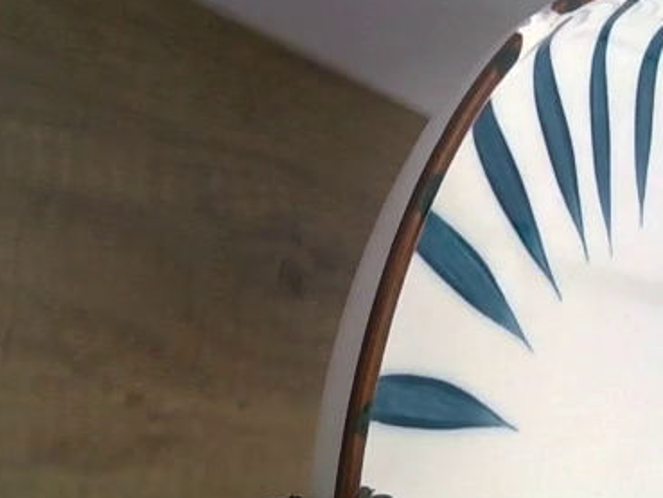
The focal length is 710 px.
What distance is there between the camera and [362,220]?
0.288m

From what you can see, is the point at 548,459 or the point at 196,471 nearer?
the point at 548,459

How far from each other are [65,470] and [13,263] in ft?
0.198

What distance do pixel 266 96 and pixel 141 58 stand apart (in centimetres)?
5.1

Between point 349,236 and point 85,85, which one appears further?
point 349,236

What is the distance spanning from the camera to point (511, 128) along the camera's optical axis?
0.121 metres

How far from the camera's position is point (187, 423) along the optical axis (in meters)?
0.222

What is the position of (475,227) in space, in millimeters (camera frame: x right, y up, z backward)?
(24, 4, -118)

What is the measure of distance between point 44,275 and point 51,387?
0.105 ft

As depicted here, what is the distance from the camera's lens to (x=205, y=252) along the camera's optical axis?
23.8 cm

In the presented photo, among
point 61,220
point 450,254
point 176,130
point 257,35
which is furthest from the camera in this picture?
point 257,35

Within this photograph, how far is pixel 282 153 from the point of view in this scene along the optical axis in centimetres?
26.8

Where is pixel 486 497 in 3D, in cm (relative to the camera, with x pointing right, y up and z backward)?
(2.6, -4.2, -11.7)

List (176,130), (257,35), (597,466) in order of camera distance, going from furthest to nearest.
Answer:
(257,35), (176,130), (597,466)

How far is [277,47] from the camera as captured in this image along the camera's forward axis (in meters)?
0.277

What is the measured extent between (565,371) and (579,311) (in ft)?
0.039

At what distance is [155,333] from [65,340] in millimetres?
28

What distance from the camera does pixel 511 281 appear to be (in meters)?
0.123

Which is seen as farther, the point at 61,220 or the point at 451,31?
the point at 451,31

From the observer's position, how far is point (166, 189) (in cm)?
23.3

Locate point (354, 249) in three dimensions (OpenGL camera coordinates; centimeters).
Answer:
(0.9, 0.0, -28.2)

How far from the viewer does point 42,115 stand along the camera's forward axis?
0.692ft
